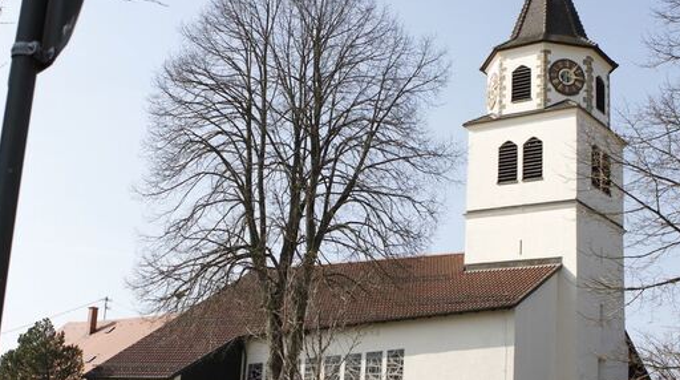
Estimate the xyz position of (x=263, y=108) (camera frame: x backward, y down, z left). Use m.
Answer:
(-25.71, -2.25, 2.10)

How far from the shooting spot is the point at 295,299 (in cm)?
1939

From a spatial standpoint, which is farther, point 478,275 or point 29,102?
point 478,275

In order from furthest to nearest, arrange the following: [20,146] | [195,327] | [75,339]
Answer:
[75,339] > [195,327] > [20,146]

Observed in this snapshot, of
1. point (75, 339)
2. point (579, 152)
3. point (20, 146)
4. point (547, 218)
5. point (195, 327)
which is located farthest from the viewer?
point (75, 339)

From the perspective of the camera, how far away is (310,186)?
2456 cm

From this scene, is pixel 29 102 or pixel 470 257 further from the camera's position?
pixel 470 257

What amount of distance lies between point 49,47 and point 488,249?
32.4 meters

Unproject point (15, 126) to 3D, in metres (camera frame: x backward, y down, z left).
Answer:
(-2.45, -0.16, 0.84)

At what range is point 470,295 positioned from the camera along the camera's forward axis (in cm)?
3158

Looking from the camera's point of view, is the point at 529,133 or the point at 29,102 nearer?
the point at 29,102

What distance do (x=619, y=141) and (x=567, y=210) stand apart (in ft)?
68.3

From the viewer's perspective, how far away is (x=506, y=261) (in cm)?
3360

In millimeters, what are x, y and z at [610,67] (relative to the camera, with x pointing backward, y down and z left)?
(-35940, -4783, -10522)

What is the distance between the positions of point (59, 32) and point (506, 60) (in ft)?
111

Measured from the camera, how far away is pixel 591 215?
13010 millimetres

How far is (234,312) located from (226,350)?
167 centimetres

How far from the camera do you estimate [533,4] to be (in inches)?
1430

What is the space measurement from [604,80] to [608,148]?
24.6 meters

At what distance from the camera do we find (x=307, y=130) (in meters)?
25.0

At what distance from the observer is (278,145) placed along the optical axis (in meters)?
25.2

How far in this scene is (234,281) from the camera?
23.7 m

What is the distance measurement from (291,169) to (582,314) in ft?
36.4
